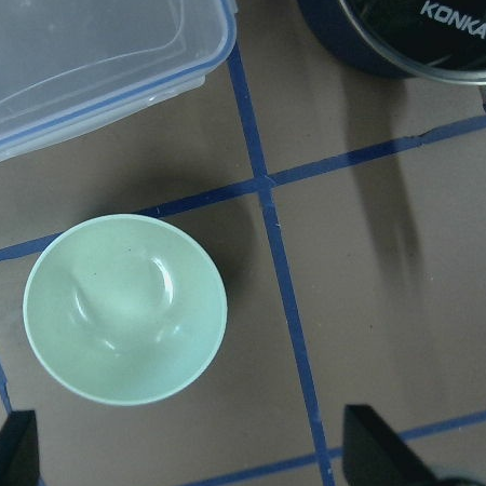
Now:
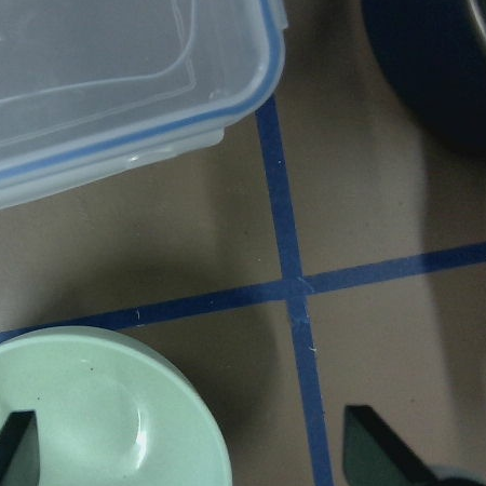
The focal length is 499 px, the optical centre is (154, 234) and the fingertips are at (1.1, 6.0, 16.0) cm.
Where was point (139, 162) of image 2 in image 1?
[155, 100]
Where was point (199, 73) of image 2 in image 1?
[188, 43]
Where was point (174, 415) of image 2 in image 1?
[187, 272]
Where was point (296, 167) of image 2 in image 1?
[257, 100]
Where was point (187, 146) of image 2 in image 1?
[183, 88]
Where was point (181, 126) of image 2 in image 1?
[180, 76]
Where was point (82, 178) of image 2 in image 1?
[120, 114]
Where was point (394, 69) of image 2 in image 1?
[316, 27]
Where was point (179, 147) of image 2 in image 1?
[179, 89]
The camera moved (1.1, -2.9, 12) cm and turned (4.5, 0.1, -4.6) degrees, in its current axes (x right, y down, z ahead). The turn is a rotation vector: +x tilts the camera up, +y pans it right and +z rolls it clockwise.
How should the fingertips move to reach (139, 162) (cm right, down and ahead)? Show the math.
Same point in image 1: (155, 100)
Lens distortion: small
Without the rotation = (155, 100) rotated by (-4.5, -0.1, 4.6) degrees = (163, 142)
Parallax in x = 163 − 139 = 24 px
Pixels from centre = 163 − 154 = 9 px
Depth = (focal length × move right − pixels from centre × move ahead) ÷ parallax = (499 × 1.1 − 9 × 12) ÷ 24 = (548.9 − 108) ÷ 24 = 440.9 ÷ 24 = 18.4 cm
Right of the camera = (x − centre x) × depth ÷ focal length = (139 − 154) × 18.4 ÷ 499 = -0.6 cm
Down from the camera = (y − centre y) × depth ÷ focal length = (162 − 234) × 18.4 ÷ 499 = -2.7 cm
Offset = (right, down, depth) − fingertips = (-0.6, -2.7, 18.4) − (1.1, 6.0, 16.0) = (-1.7, -8.7, 2.4) cm
Would closing now pinch that exact spot? no
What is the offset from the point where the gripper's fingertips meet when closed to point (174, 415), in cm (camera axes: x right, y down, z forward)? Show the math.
Same point in image 1: (187, 272)
Lens distortion: small
Without the rotation = (187, 272) rotated by (-4.5, -0.1, 4.6) degrees = (182, 314)
Parallax in y = 314 − 415 = -101 px
Pixels from centre = 314 − 234 = 80 px
Depth = (focal length × move down − pixels from centre × move ahead) ÷ parallax = (499 × (-2.9) − 80 × 12) ÷ (-101) = (-1447.1 − 960) ÷ (-101) = -2407.1 ÷ (-101) = 23.8 cm
Right of the camera = (x − centre x) × depth ÷ focal length = (174 − 154) × 23.8 ÷ 499 = 1.0 cm
Down from the camera = (y − centre y) × depth ÷ focal length = (415 − 234) × 23.8 ÷ 499 = 8.6 cm
Offset = (right, down, depth) − fingertips = (1.0, 8.6, 23.8) − (1.1, 6.0, 16.0) = (-0.1, 2.6, 7.8) cm
Would closing now pinch that exact spot? no
